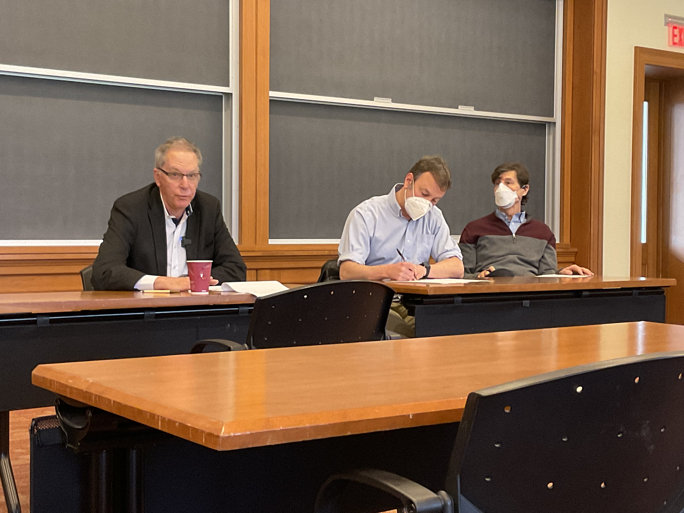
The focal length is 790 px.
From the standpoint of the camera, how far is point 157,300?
2.42 metres

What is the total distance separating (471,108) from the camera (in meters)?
5.74

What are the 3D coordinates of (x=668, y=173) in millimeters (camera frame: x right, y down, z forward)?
(2819, -716, 6805)

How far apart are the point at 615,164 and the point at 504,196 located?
7.47 ft

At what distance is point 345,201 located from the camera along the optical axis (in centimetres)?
529

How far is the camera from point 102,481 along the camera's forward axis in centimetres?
133

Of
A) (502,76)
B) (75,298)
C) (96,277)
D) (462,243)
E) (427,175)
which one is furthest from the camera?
(502,76)

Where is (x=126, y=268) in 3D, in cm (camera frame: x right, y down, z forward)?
(-77, 4, 283)

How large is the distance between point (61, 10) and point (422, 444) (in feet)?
12.0

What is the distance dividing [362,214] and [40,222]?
1.89 meters

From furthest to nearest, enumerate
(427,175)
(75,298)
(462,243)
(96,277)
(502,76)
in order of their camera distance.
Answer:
(502,76) → (462,243) → (427,175) → (96,277) → (75,298)

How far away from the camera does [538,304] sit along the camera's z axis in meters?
3.27

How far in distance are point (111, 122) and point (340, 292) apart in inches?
112

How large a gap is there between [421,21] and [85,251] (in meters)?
2.81

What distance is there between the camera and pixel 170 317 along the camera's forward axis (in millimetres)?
2490

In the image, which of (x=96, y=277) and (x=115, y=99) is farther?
(x=115, y=99)

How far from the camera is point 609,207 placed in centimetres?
617

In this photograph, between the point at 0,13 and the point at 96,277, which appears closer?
the point at 96,277

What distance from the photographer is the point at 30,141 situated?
429cm

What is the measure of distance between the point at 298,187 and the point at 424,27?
59.7 inches

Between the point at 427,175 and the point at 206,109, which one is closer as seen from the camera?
the point at 427,175

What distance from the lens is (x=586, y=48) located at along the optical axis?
6055mm

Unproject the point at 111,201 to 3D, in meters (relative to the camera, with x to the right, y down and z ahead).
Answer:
(-1.32, -0.32, 4.52)
